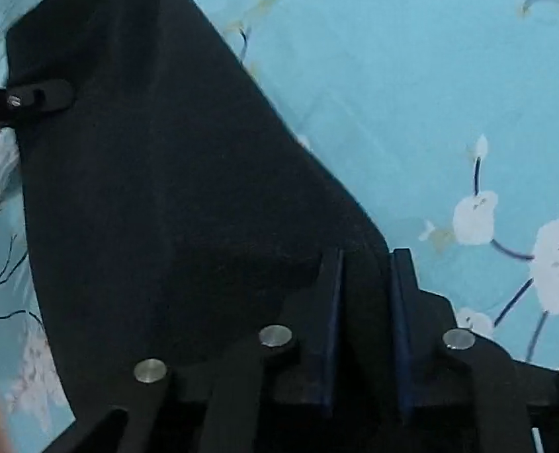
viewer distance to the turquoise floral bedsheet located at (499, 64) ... 13.3 cm
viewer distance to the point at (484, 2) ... 14.2 cm
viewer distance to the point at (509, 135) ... 12.7 cm
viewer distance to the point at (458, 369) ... 7.1 cm
